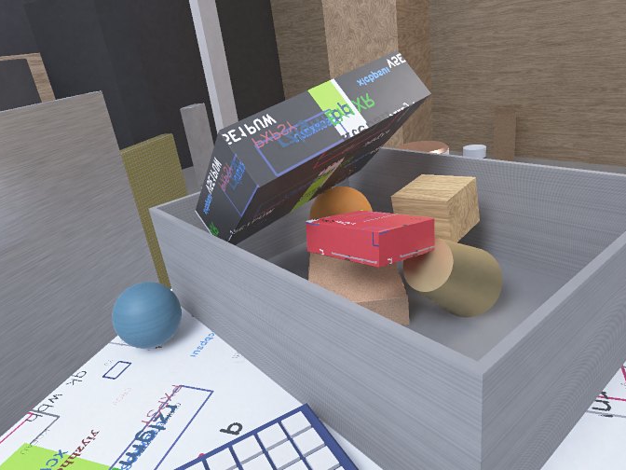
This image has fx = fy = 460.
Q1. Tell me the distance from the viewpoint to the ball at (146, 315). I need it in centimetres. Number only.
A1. 43.1

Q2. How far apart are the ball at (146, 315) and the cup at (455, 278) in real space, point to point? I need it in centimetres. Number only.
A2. 28.3

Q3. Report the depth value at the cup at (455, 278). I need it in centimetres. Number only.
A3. 38.4

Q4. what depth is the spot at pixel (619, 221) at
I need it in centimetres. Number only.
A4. 41.7

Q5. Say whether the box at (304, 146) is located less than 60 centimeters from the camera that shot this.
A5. yep

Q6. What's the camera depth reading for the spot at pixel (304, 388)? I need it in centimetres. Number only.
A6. 35.4

